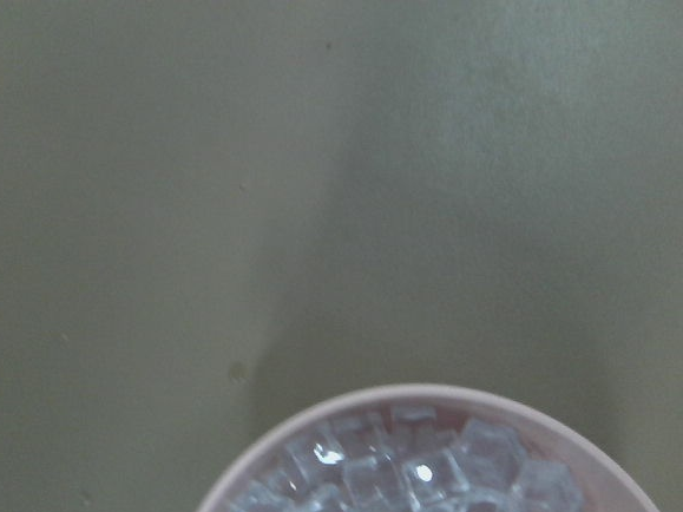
- Should someone behind the camera, looking the same way, grab the ice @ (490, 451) with their right or left hand if they want to reach across their body?
- Left.
- To slide the ice away from the centre of the photo, which side of it should you push on, left or right?
- Left.
